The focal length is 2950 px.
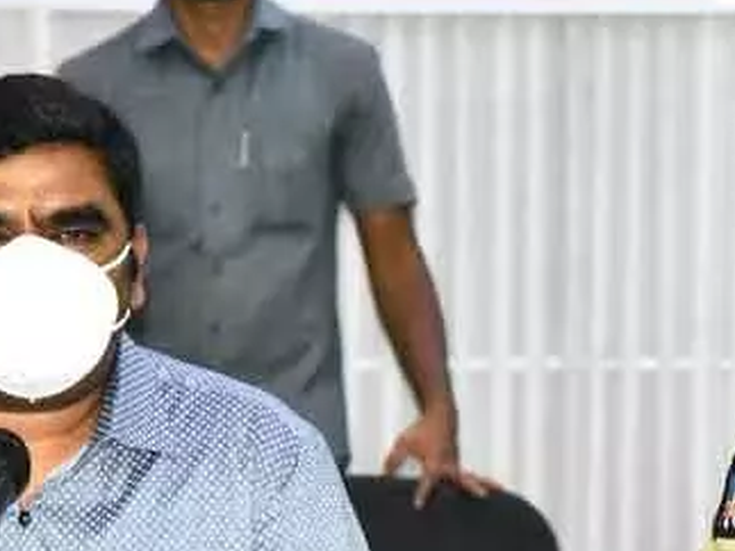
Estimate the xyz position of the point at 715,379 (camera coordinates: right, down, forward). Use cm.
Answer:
(63, 19, 533)

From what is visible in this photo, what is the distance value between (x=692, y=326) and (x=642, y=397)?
158mm

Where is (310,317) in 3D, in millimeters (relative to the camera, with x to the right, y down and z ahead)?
(-85, 63, 4417)

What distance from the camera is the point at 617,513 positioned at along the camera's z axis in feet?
17.6

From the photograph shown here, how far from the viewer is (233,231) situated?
4.41 m

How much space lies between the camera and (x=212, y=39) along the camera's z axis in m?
4.48

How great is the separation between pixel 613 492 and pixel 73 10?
4.28 ft

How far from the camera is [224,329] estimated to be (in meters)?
4.39

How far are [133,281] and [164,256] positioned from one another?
1720mm

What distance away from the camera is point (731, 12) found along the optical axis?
204 inches

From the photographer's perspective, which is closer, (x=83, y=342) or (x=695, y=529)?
(x=83, y=342)

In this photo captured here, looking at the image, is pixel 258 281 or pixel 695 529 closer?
pixel 258 281

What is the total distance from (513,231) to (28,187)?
2.74 m

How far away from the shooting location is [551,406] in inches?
211

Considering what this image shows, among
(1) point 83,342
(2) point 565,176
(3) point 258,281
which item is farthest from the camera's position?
(2) point 565,176

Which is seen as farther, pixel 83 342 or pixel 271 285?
pixel 271 285

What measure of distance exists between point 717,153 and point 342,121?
1.05 meters

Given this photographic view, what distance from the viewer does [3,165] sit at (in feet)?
8.72

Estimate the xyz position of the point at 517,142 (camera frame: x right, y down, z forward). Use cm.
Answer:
(27, -24, 532)

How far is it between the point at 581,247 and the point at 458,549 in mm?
1762

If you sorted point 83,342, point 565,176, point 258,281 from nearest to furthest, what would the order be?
point 83,342 < point 258,281 < point 565,176

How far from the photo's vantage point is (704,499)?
5.35 metres

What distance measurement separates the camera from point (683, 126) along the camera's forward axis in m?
5.30
